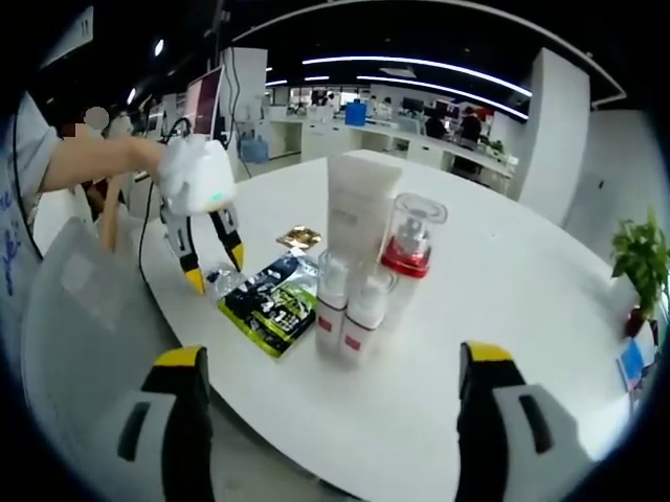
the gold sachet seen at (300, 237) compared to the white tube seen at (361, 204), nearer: the white tube
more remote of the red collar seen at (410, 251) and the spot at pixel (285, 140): the spot at pixel (285, 140)
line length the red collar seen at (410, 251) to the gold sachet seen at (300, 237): 26.6 cm
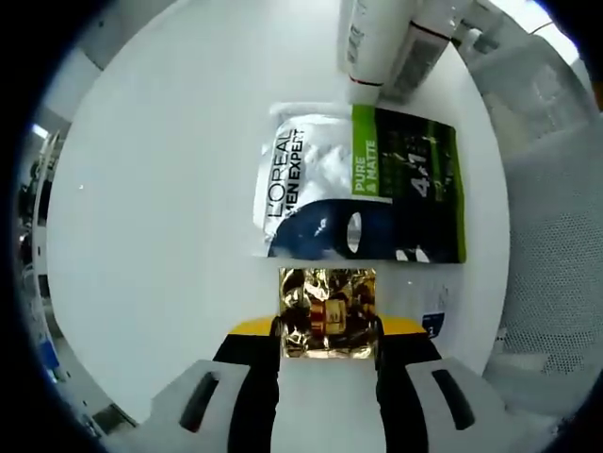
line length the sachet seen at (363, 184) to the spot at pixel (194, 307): 15.3 cm
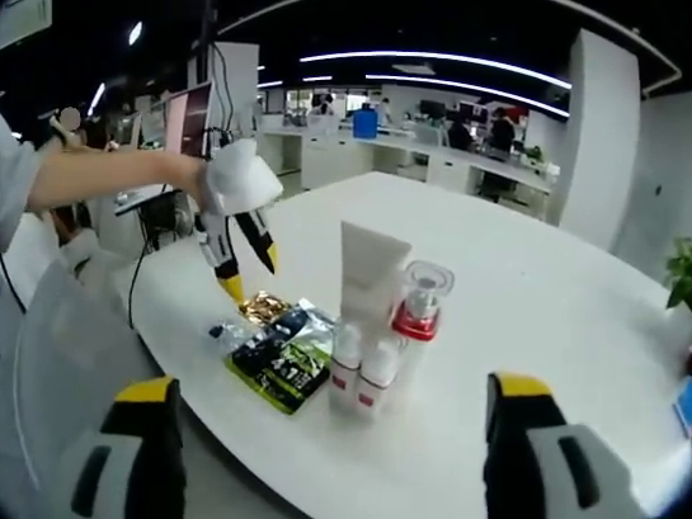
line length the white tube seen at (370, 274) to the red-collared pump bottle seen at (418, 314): 4.9 cm
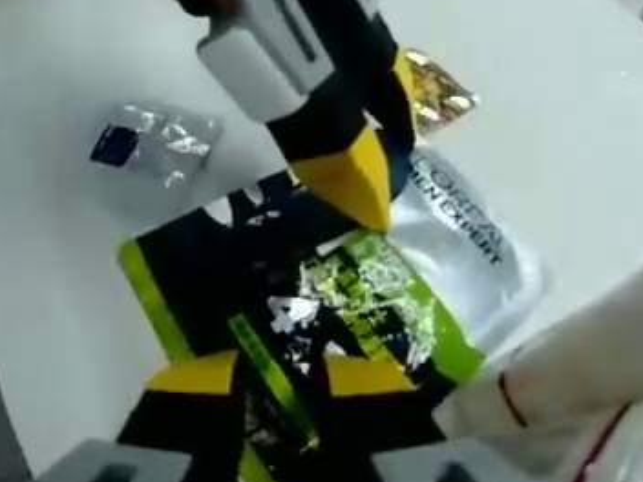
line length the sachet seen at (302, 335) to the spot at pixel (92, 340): 7.7 cm
